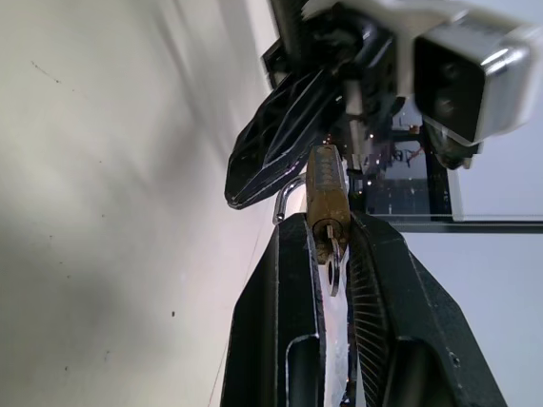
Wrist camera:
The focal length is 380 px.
please estimate depth for the brass padlock
I need it in cm. Answer in JSON.
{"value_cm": 9.7}
